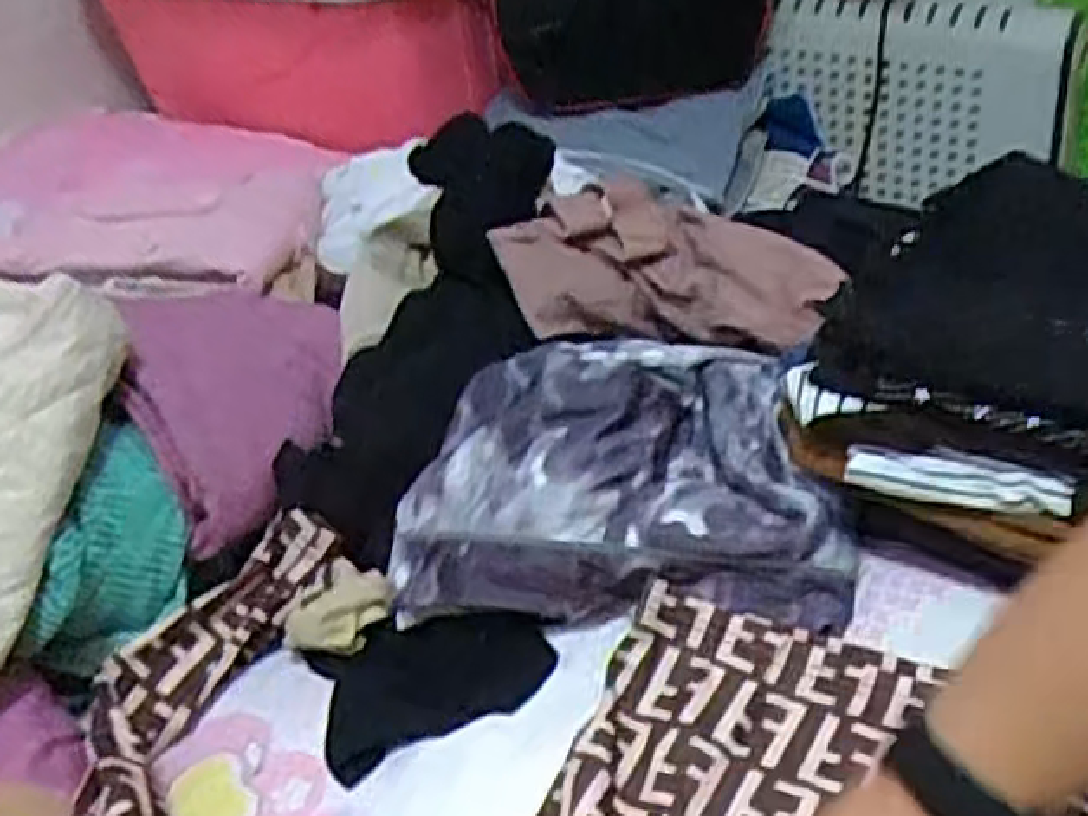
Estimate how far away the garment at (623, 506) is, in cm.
71.8
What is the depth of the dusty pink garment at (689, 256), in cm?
82.7
